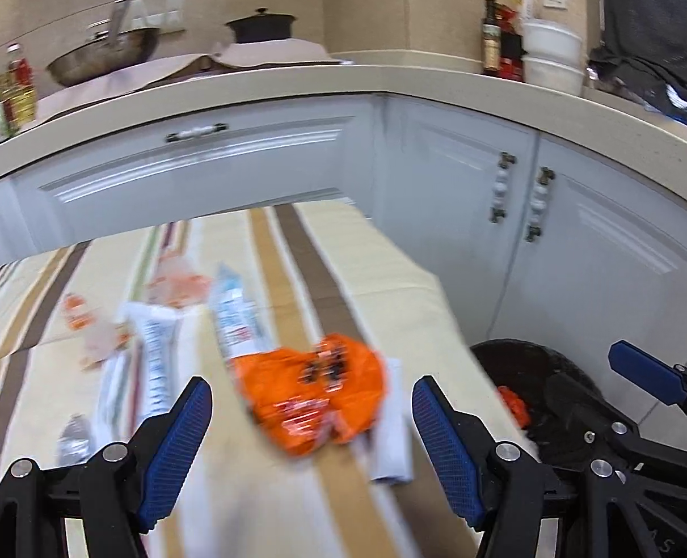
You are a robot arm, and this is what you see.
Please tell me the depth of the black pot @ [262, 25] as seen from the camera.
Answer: 71.7 centimeters
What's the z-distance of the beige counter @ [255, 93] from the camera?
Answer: 57.7 centimeters
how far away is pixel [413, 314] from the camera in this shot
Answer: 26.9 centimeters
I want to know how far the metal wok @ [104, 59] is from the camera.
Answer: 52.9 centimeters
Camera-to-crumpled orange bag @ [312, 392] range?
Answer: 16.2 centimeters
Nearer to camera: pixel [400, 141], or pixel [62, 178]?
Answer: pixel [62, 178]
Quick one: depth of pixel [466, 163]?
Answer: 57.9 centimeters
